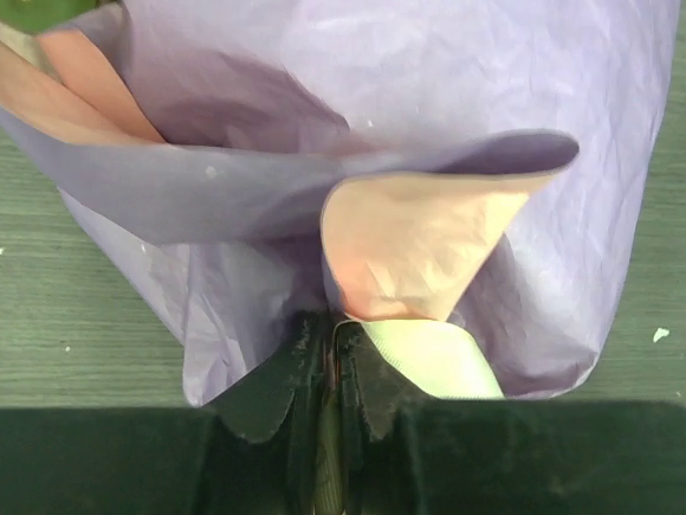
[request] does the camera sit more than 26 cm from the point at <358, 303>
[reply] nope
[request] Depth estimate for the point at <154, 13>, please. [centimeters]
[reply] approximately 11.1 cm
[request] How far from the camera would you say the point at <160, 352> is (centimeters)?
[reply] approximately 21.1 cm
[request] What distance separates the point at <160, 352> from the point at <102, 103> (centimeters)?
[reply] approximately 11.5 cm
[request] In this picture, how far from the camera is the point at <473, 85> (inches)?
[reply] approximately 5.0 in
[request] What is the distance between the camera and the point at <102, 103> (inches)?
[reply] approximately 5.1 in
